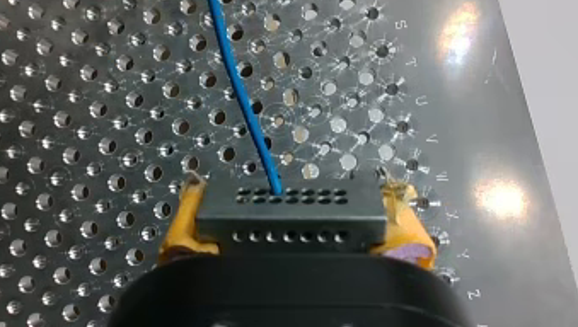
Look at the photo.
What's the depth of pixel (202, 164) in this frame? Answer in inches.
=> About 11.0 inches.
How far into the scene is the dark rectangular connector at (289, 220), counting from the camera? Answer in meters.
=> About 0.109 meters.
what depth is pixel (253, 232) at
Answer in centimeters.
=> About 11.1 centimeters.
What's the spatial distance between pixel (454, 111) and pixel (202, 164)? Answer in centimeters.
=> About 13.8 centimeters.
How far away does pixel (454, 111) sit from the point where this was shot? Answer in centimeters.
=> About 27.1 centimeters.
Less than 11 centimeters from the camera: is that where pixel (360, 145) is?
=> No.
